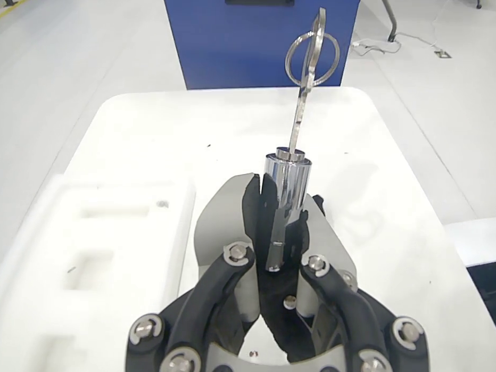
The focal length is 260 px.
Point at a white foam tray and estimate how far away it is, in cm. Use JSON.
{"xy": [22, 253], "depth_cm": 29.3}
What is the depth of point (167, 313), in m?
0.077
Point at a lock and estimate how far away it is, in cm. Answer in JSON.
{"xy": [289, 180], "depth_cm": 11.0}
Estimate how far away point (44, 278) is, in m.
0.281
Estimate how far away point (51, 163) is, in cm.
123.8
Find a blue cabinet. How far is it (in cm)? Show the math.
Position in the image: (261, 10)
Opposite edges: (166, 10), (358, 5)
Size in the image = sqrt((358 - 166)**2 + (10 - 5)**2) = 192 px
Actual size ~ 40.5 cm
Depth = focal length * actual size / size in the image = 260 * 40.5 / 192 = 54.8 cm
